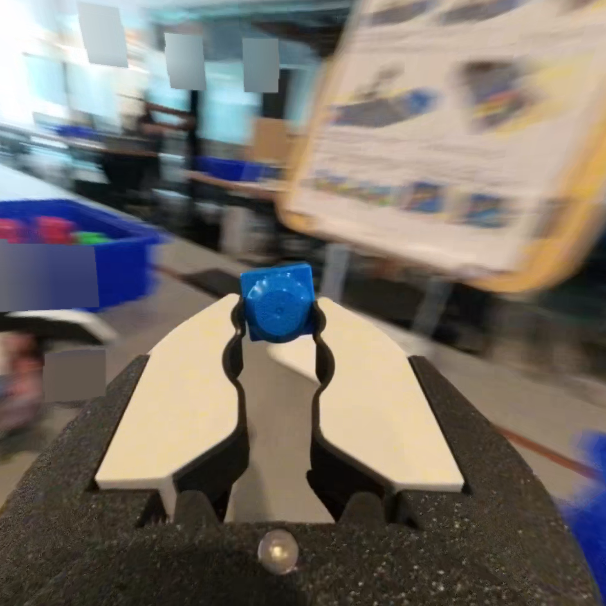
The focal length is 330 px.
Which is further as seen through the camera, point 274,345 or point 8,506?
point 274,345

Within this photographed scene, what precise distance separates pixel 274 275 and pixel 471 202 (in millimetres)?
323

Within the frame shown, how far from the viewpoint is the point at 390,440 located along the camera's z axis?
0.07 meters

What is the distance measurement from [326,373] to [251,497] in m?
0.21

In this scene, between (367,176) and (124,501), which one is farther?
(367,176)

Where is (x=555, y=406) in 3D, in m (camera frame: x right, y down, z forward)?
(0.337, 0.141, 0.462)

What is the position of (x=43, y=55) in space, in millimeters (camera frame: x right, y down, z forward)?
(-3477, -3279, 4365)

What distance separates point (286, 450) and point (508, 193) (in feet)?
1.12

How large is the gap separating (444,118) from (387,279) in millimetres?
1444

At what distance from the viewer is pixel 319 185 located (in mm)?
455

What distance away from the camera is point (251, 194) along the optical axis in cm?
214.4

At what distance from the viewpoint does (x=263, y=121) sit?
195.9cm

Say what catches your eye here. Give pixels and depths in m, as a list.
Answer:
- poster stand (481, 123): 0.374 m
- blue bin (124, 263): 0.460 m
- blue block (277, 301): 0.125 m

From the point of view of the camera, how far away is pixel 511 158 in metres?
0.36

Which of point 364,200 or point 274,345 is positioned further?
point 274,345

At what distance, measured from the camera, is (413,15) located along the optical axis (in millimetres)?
412

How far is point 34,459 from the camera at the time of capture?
238 millimetres

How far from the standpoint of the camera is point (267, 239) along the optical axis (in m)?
3.98
